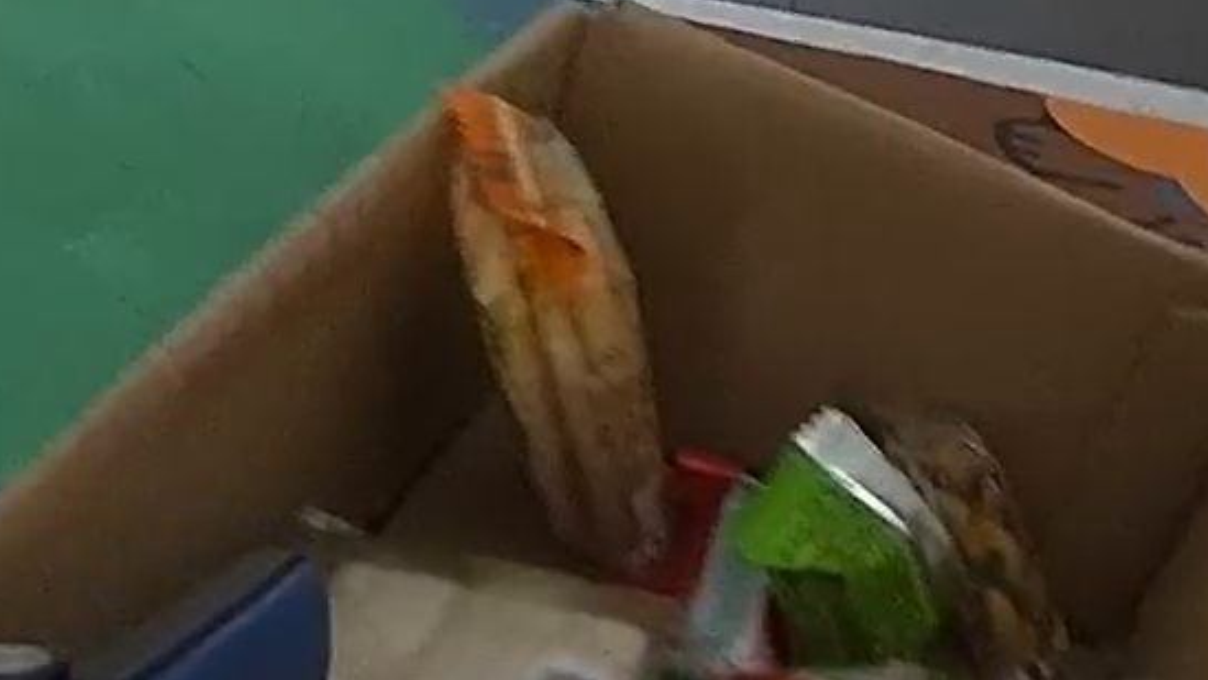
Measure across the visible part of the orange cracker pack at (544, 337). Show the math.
True size ≈ 2.7 cm
Opposite edges: (485, 354), (642, 311)
Size in the image = sqrt((642 - 485)^2 + (354 - 311)^2) = 163 px
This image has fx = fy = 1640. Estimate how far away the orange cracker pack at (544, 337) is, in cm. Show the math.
Depth = focal length * true size / size in the image = 1640 * 2.7 / 163 = 27.2 cm
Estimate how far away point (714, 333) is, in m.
0.324
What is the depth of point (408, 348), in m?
0.274
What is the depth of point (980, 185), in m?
0.297
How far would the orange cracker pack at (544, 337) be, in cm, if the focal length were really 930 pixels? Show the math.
Depth = focal length * true size / size in the image = 930 * 2.7 / 163 = 15.4 cm
